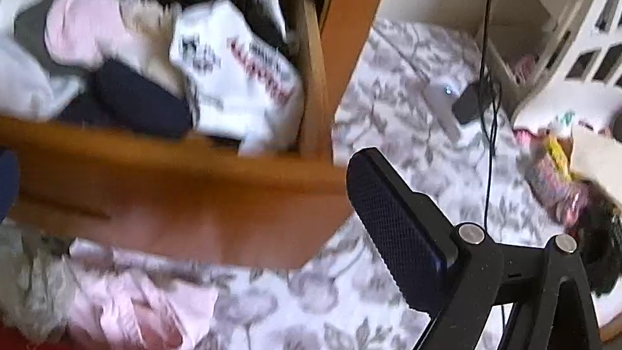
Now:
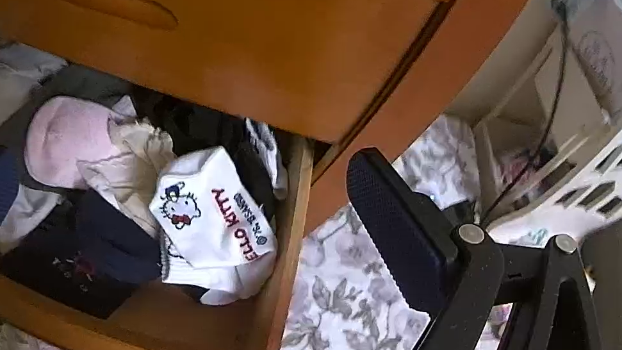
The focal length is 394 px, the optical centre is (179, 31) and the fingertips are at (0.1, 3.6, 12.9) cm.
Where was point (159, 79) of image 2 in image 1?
out of view
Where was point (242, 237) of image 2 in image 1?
[265, 77]
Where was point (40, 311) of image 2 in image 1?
[82, 139]
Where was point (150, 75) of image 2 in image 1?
out of view
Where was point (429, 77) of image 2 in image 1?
out of view
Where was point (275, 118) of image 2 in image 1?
out of view
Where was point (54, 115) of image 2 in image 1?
[68, 3]
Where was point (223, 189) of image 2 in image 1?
[236, 37]
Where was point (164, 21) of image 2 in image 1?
out of view
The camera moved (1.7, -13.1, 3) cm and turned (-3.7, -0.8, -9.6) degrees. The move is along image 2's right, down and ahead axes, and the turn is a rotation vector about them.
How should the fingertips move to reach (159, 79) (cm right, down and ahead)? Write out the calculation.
In image 1: out of view, so can't triangulate
Depth by eye: about 28.6 cm
Right of the camera = (x - centre x) * depth / focal length = (159 - 179) * 28.6 / 394 = -1.5 cm
Down from the camera = (y - centre y) * depth / focal length = (79 - 31) * 28.6 / 394 = 3.5 cm
From the fingertips = (right, down, depth) - fingertips = (-1.5, 3.5, 28.6) - (0.1, 3.6, 12.9) = (-1.6, -0.1, 15.7) cm
Would closing now pinch that exact spot? no
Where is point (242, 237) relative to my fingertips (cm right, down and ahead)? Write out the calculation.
In image 1: (265, 77)
Lens distortion: too large to triangulate
Depth by eye: about 27.5 cm
Right of the camera: about 4.9 cm
Down from the camera: about 16.0 cm
From the fingertips = (right, down, depth) - fingertips = (4.9, 16.0, 27.5) - (0.1, 3.6, 12.9) = (4.8, 12.4, 14.6) cm
Would closing now pinch that exact spot? no
